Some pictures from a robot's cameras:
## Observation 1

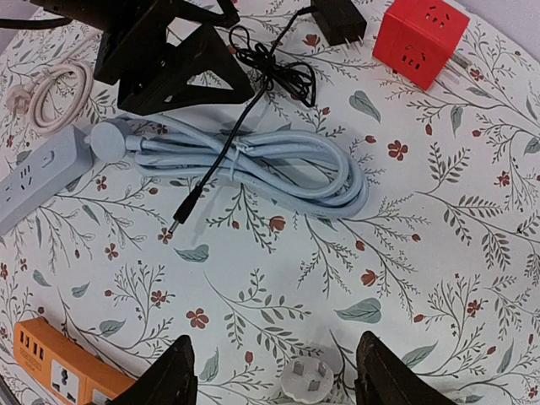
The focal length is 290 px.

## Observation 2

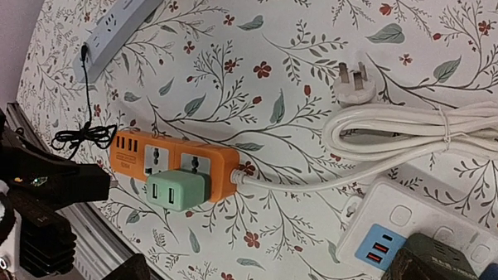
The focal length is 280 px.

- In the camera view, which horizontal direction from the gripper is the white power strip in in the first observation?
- Left
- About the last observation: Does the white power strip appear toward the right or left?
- Right
